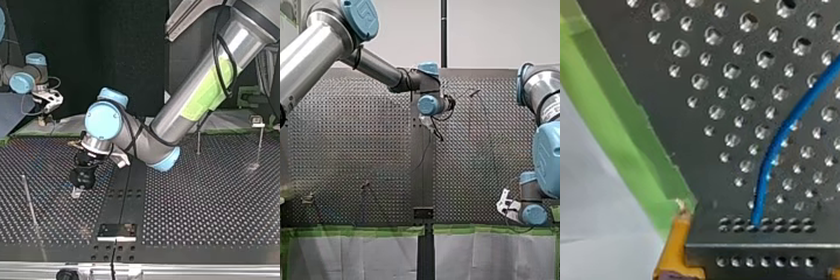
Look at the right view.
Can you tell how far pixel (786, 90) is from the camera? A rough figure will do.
Roughly 241 mm.

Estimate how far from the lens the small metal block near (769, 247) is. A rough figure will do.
Roughly 107 mm.

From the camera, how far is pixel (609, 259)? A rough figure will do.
Roughly 386 mm.

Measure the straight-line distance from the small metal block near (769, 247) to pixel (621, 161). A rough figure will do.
Roughly 211 mm.

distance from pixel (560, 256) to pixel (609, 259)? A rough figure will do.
Roughly 57 mm.

